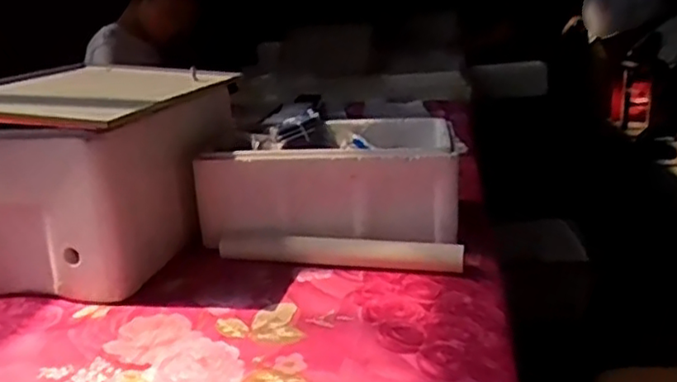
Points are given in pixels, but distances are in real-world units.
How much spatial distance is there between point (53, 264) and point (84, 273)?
0.045 metres

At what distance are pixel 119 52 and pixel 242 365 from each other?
3.572ft

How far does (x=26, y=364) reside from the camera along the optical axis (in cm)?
71.4

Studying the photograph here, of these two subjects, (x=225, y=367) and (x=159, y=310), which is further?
(x=159, y=310)

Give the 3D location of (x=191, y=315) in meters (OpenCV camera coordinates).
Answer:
(-0.182, 0.153, 0.796)

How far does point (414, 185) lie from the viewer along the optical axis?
889 mm

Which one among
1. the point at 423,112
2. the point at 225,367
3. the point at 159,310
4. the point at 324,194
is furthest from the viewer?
the point at 423,112

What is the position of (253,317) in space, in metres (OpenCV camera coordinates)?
(-0.104, 0.154, 0.788)

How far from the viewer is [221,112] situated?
3.463 feet

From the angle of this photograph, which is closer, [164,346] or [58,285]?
[164,346]

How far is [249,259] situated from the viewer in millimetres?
924

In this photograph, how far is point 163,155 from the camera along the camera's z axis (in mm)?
901

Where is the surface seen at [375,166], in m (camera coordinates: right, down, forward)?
(0.051, -0.034, 0.891)

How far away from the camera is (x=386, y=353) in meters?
0.697

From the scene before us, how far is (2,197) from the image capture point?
808 millimetres

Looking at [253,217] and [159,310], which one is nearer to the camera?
[159,310]

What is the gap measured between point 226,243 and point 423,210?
28.8 centimetres

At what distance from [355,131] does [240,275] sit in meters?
0.341

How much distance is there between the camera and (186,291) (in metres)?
0.855

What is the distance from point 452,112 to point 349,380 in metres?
1.372

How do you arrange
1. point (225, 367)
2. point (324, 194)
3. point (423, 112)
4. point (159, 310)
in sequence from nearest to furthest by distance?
point (225, 367)
point (159, 310)
point (324, 194)
point (423, 112)

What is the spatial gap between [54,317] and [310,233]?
35.6 centimetres

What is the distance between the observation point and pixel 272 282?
2.806 feet
